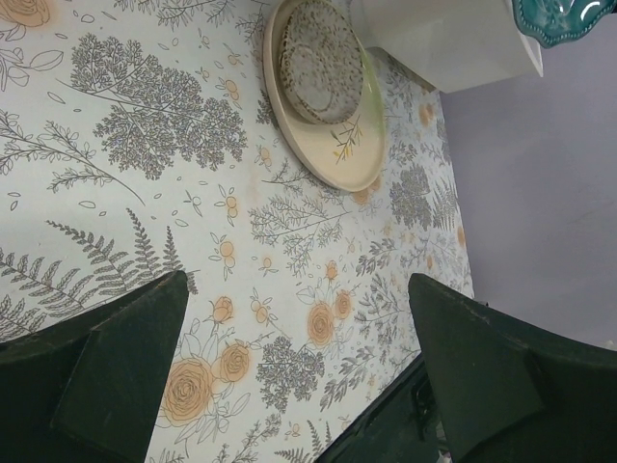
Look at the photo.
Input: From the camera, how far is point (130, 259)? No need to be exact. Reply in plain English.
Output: Depth: 9 inches.
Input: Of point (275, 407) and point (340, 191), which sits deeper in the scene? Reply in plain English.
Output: Point (340, 191) is the farther one.
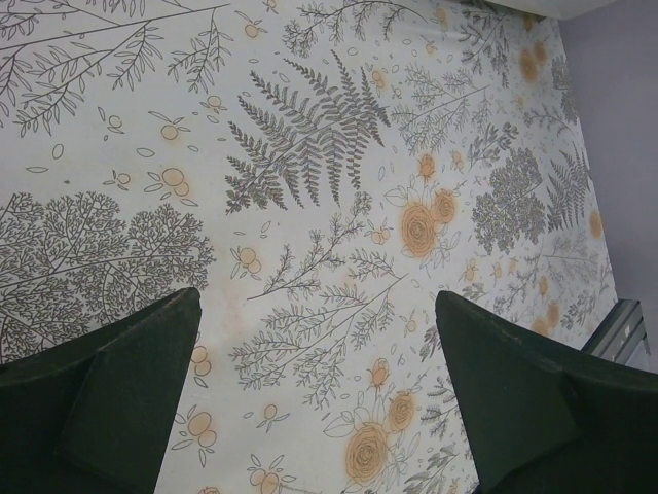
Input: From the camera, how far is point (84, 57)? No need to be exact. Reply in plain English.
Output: Depth: 8 inches.
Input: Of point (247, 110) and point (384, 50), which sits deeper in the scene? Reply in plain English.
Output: Point (384, 50) is the farther one.
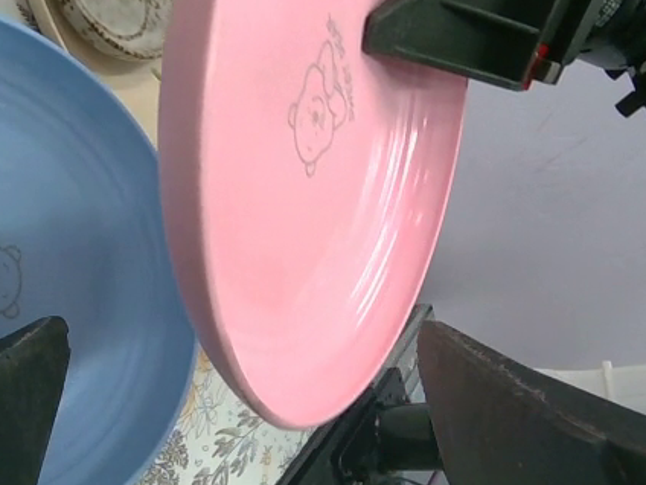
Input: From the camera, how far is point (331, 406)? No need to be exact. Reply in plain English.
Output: Depth: 8 inches.
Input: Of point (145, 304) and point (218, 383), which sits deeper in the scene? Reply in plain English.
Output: Point (218, 383) is the farther one.
